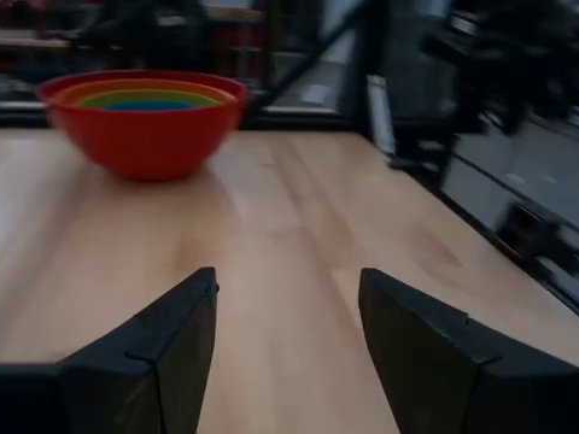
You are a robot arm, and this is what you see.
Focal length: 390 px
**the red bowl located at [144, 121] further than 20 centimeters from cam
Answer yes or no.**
yes

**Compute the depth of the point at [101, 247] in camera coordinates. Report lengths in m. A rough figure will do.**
0.37 meters.

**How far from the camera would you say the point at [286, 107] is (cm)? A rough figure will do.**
Its depth is about 82 centimeters.

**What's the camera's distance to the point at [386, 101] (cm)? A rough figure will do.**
About 73 centimeters from the camera.

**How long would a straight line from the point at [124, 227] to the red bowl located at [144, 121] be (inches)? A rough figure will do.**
Around 5 inches.

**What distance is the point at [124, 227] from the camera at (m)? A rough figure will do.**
Close to 0.40 meters.

